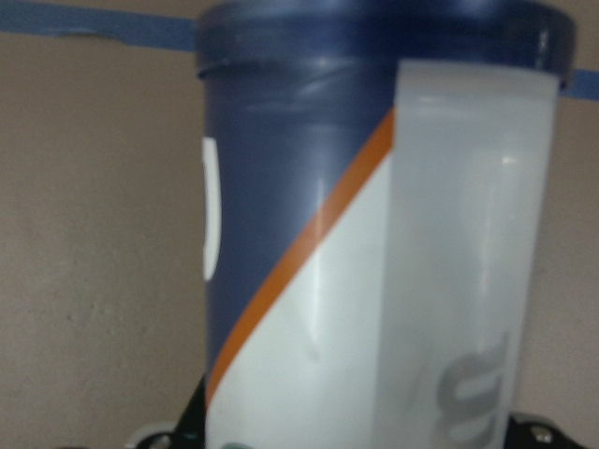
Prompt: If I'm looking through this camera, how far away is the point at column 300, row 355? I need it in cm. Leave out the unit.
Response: 9.1

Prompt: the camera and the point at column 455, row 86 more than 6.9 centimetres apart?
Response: yep

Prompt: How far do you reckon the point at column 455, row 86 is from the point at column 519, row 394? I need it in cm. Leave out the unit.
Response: 14.6

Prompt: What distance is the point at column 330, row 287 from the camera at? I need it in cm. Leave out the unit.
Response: 8.8

